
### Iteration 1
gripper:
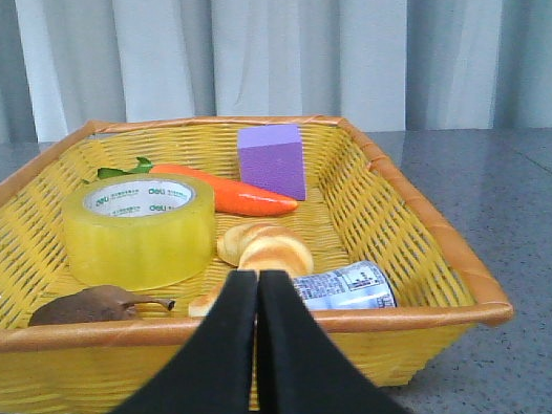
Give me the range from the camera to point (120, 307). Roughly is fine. 12 in
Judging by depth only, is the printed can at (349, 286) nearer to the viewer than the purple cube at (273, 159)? yes
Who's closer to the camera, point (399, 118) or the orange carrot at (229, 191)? the orange carrot at (229, 191)

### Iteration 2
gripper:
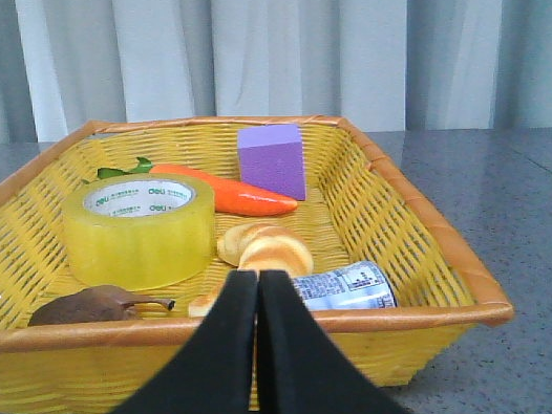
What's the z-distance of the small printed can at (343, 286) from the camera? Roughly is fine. 10 in
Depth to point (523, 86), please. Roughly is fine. 30 in
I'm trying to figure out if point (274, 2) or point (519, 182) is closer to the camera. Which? point (519, 182)
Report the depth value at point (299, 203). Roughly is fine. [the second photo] 19 in

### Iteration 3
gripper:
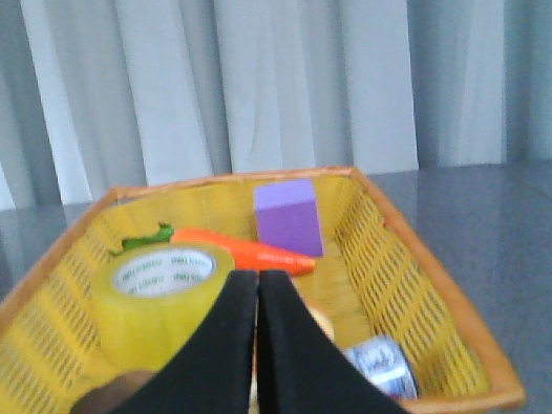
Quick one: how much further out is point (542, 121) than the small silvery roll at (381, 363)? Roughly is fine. 19 in
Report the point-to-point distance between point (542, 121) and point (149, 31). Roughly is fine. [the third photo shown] 22 in

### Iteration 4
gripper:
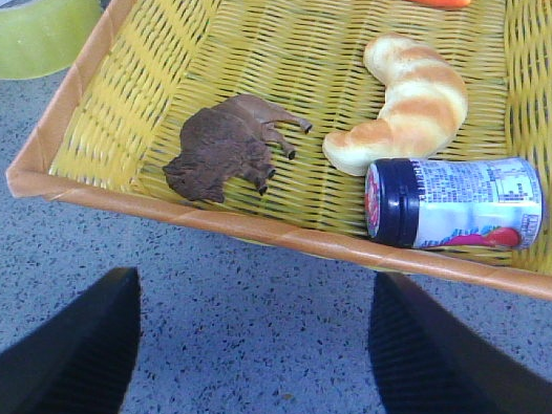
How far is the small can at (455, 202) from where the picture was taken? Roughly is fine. 10 in
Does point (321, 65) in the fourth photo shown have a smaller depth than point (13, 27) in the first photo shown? yes
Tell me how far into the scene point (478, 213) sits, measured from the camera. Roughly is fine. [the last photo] 10 in
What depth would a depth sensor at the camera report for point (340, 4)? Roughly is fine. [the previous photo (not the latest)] 27 in
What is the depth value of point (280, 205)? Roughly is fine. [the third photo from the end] 18 in
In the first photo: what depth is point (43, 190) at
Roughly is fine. 15 in
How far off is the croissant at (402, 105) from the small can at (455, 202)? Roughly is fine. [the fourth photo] 3 in
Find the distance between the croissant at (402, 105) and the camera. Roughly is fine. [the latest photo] 12 in
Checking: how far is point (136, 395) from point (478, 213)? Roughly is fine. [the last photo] 7 in
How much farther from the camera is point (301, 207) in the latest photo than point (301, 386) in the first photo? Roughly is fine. 9 in
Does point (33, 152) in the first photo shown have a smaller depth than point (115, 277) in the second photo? no
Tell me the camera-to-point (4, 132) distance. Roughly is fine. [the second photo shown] 29 in
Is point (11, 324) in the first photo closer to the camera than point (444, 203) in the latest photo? no
